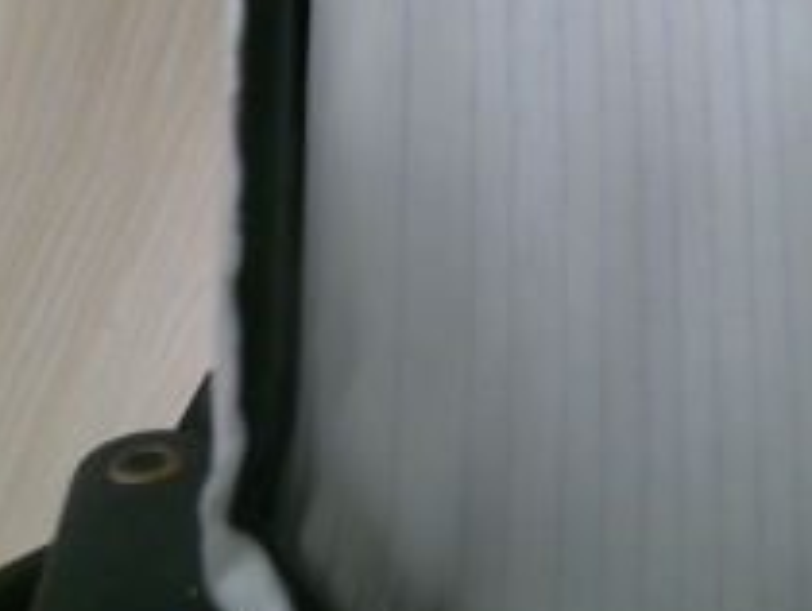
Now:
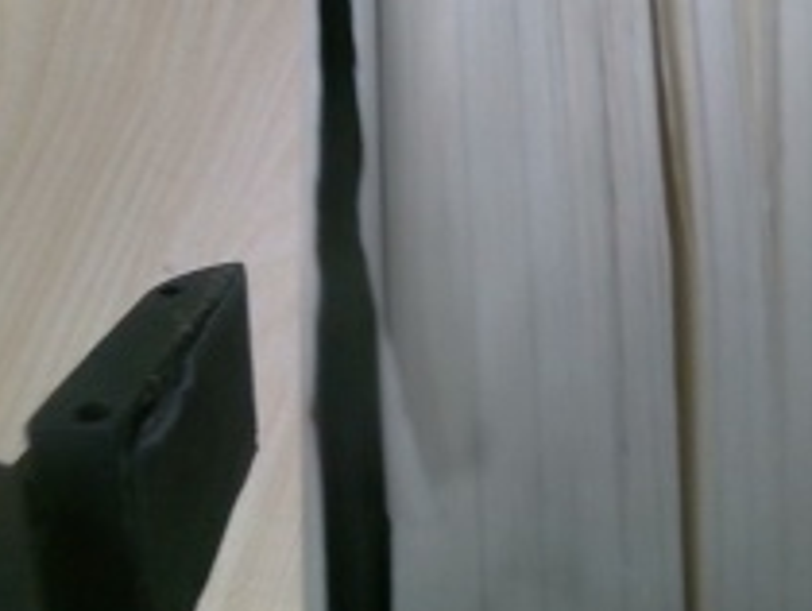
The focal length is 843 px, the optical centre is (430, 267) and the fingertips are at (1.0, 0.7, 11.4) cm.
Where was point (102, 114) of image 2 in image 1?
[46, 174]
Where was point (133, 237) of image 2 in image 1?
[76, 295]
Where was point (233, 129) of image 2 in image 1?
[178, 183]
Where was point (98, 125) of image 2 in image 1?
[42, 186]
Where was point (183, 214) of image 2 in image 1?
[128, 270]
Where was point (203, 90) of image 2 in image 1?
[146, 147]
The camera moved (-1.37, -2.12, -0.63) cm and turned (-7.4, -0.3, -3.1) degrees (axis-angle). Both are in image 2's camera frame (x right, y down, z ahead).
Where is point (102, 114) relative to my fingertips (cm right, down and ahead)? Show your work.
Match in image 1: (46, 174)
Lens distortion: small
Without the rotation = (46, 174) rotated by (7.4, 0.3, 3.1) degrees = (51, 41)
Parallax in y = 41 - 114 = -73 px
Pixels from centre = 41 - 267 = -226 px
Depth = (focal length * move down - pixels from centre * move ahead) / parallax = (843 * (-2.12) - (-226) * (-0.63)) / (-73) = (-1787.16 - 142.38) / (-73) = -1929.54 / (-73) = 26.4 cm
Right of the camera = (x - centre x) * depth / focal length = (102 - 430) * 26.4 / 843 = -10.3 cm
Down from the camera = (y - centre y) * depth / focal length = (114 - 267) * 26.4 / 843 = -4.8 cm
From the fingertips = (right, down, depth) - fingertips = (-10.3, -4.8, 26.4) - (1.0, 0.7, 11.4) = (-11.3, -5.5, 15.0) cm
Would the fingertips close on that exact spot? no
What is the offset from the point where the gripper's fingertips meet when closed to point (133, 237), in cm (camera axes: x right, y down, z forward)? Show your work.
Match in image 1: (76, 295)
Lens distortion: small
Without the rotation = (76, 295) rotated by (7.4, 0.3, 3.1) degrees = (81, 167)
Parallax in y = 167 - 237 = -70 px
Pixels from centre = 167 - 267 = -100 px
Depth = (focal length * move down - pixels from centre * move ahead) / parallax = (843 * (-2.12) - (-100) * (-0.63)) / (-70) = (-1787.16 - 63) / (-70) = -1850.16 / (-70) = 26.4 cm
Right of the camera = (x - centre x) * depth / focal length = (133 - 430) * 26.4 / 843 = -9.3 cm
Down from the camera = (y - centre y) * depth / focal length = (237 - 267) * 26.4 / 843 = -0.9 cm
From the fingertips = (right, down, depth) - fingertips = (-9.3, -0.9, 26.4) - (1.0, 0.7, 11.4) = (-10.3, -1.6, 15.0) cm
Would the fingertips close on that exact spot? no
